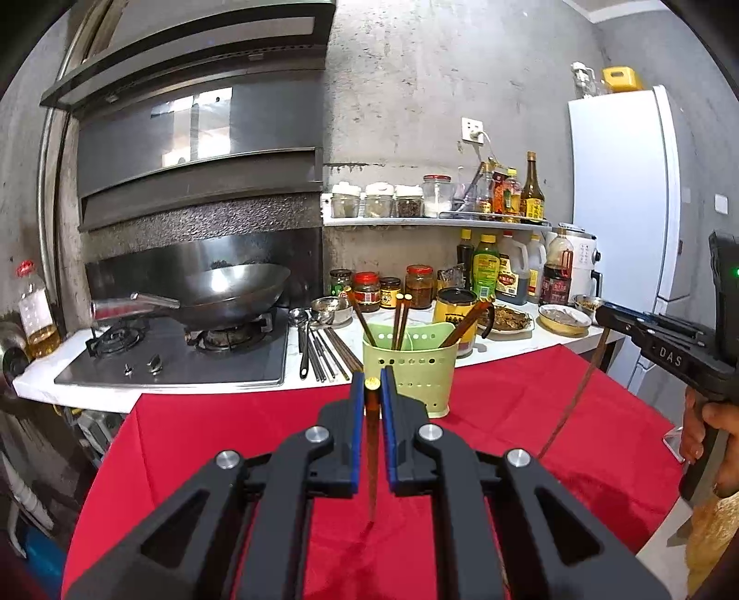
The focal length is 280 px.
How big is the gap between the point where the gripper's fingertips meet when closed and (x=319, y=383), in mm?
422

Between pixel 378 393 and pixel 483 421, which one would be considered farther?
pixel 483 421

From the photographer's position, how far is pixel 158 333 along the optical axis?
2.234 feet

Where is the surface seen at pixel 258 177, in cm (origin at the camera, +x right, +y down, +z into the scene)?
(-31.6, -38.2, 71.1)

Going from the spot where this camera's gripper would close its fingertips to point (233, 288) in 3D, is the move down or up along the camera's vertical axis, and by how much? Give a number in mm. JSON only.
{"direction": "up", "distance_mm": 101}

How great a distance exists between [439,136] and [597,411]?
89.6 cm

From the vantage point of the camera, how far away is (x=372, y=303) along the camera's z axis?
87.5 cm

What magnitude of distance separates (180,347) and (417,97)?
3.393 feet

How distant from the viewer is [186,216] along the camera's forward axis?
722 millimetres

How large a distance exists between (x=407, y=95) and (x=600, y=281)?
96.9 cm

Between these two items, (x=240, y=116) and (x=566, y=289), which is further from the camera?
(x=566, y=289)

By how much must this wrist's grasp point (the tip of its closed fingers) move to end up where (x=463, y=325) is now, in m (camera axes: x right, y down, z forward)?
(0.119, -0.016, 0.214)

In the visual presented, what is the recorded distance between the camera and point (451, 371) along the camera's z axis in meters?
0.408

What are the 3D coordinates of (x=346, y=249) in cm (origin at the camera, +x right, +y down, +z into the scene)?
(-7.0, -19.1, 87.7)

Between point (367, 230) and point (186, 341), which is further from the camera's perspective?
point (367, 230)

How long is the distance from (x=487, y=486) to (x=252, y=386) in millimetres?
515

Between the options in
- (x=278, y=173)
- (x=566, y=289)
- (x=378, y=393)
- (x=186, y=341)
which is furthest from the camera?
(x=566, y=289)

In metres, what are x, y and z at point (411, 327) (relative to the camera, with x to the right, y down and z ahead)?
(0.071, 0.028, 0.466)

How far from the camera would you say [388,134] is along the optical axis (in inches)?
30.34

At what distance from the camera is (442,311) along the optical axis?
0.590m

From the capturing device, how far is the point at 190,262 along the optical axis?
771 mm

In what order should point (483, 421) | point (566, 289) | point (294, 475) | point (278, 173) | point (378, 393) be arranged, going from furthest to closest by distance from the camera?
1. point (566, 289)
2. point (278, 173)
3. point (483, 421)
4. point (378, 393)
5. point (294, 475)

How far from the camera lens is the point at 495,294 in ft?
3.227

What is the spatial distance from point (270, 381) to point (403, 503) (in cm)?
34.0

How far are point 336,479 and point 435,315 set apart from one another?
22.33 inches

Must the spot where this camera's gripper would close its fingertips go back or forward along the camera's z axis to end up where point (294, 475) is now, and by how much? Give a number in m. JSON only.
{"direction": "back", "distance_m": 0.068}

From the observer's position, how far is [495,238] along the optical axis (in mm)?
896
